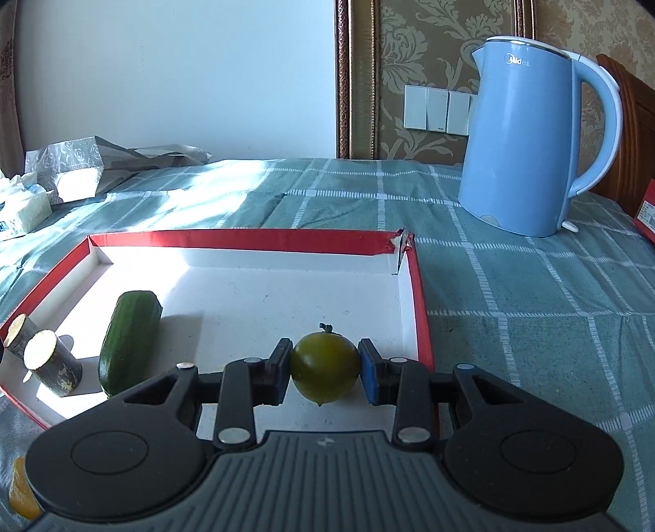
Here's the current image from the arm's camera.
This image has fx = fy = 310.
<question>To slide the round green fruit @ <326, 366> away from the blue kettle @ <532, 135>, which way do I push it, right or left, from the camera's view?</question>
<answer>left</answer>
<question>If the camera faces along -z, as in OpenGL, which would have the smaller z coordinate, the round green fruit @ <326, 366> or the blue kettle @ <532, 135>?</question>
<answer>the blue kettle</answer>
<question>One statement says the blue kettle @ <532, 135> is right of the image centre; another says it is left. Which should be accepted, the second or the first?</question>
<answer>the first</answer>
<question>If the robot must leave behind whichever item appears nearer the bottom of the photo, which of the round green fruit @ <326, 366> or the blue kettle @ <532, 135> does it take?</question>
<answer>the blue kettle</answer>
